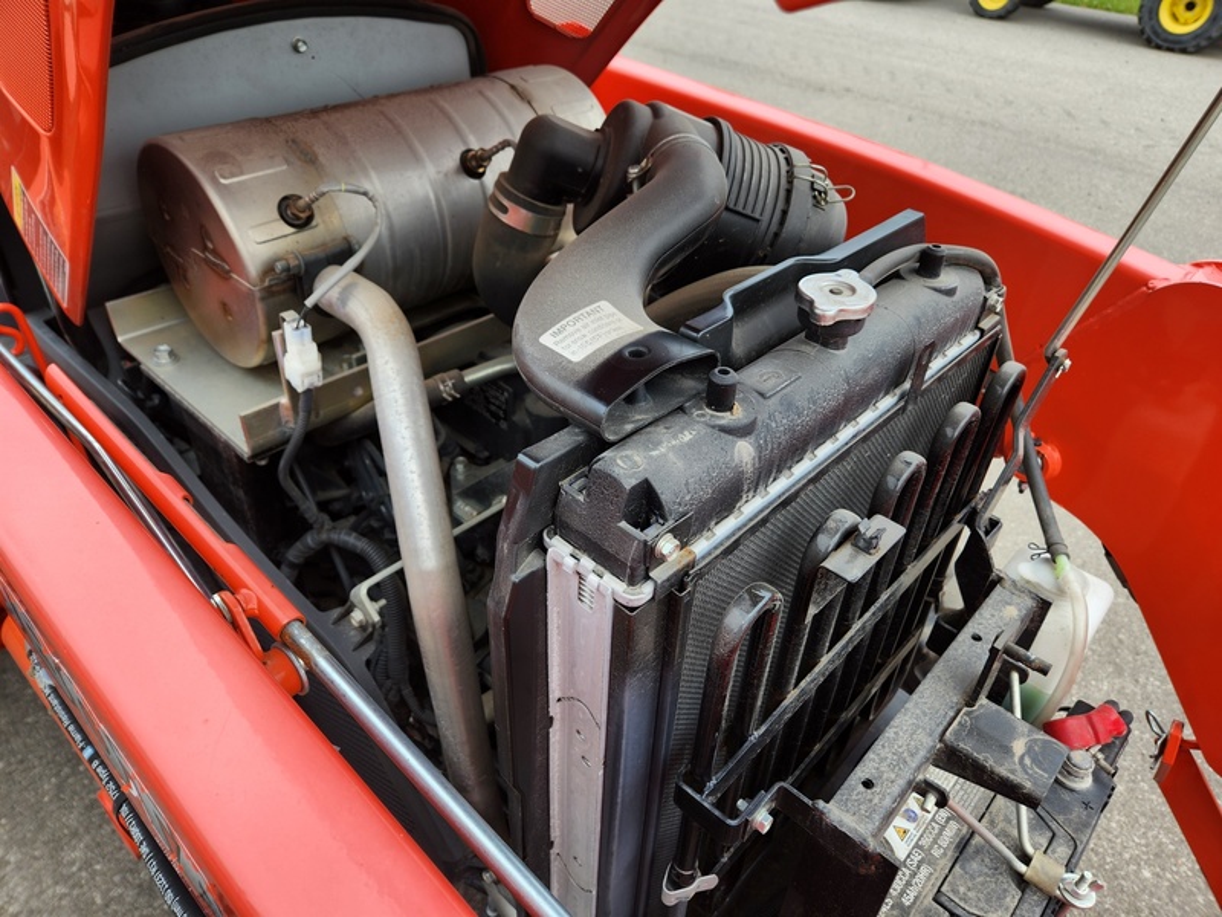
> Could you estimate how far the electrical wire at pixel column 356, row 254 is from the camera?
~110.1 centimeters
